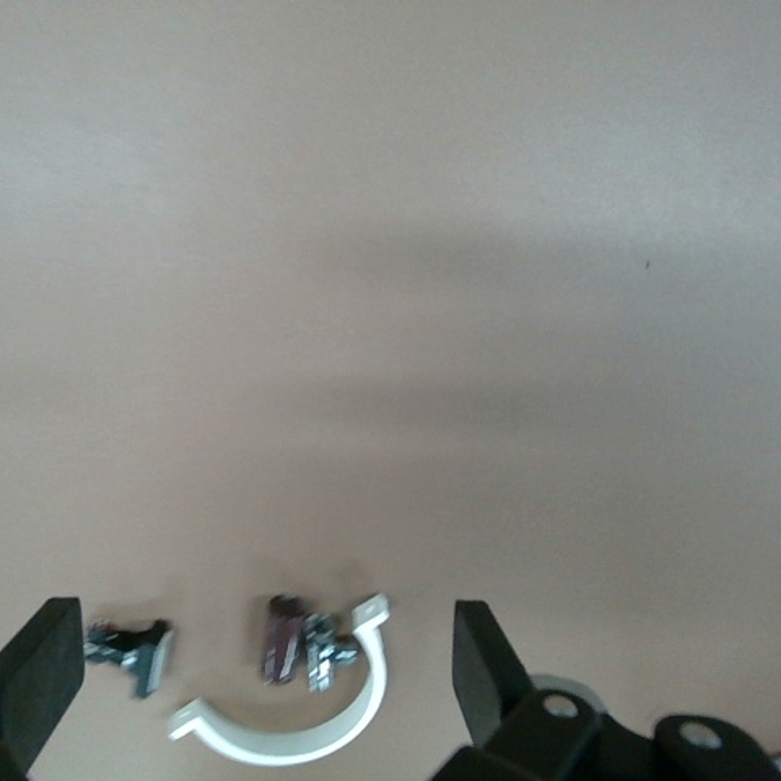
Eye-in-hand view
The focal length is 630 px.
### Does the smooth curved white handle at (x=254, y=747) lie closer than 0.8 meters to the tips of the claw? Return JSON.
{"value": true}

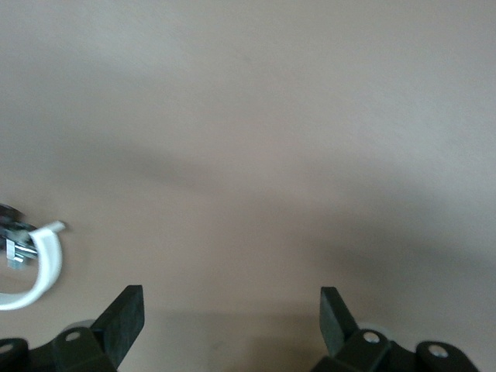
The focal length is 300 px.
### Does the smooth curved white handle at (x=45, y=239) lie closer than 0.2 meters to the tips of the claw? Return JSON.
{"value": false}

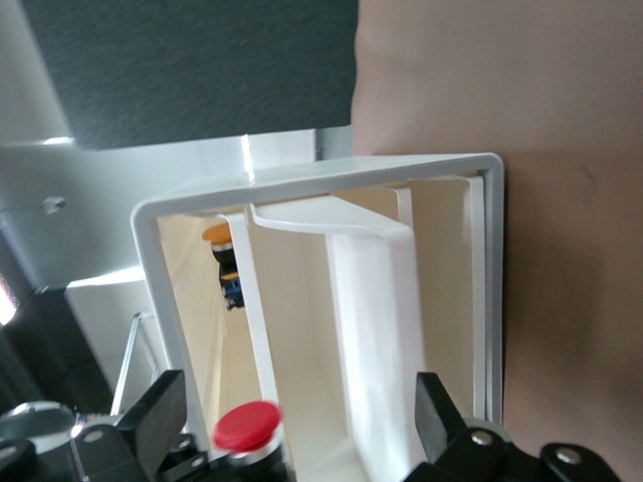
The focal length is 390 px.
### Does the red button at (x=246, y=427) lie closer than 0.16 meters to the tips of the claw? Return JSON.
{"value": true}

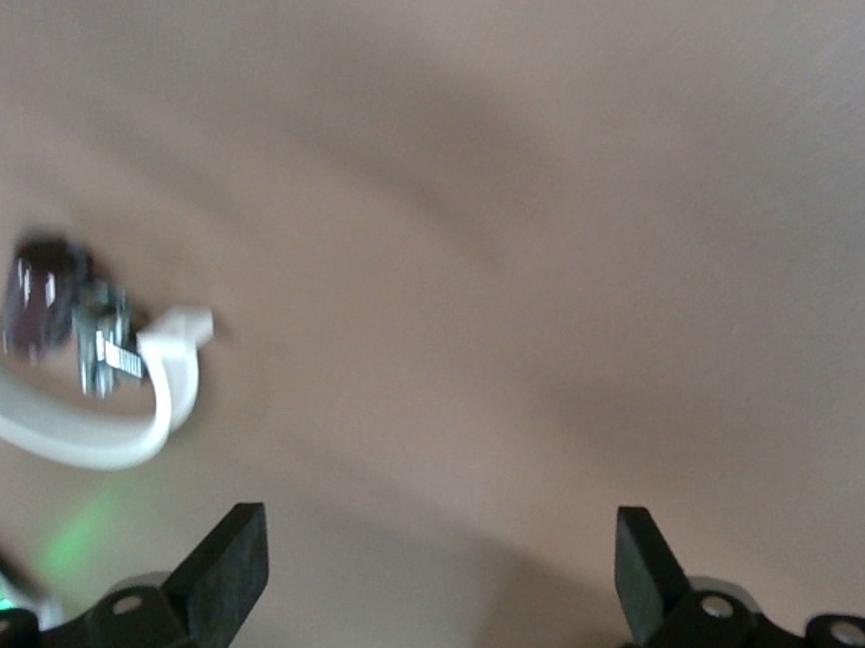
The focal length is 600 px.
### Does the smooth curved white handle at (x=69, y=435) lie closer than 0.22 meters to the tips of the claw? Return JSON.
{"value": false}

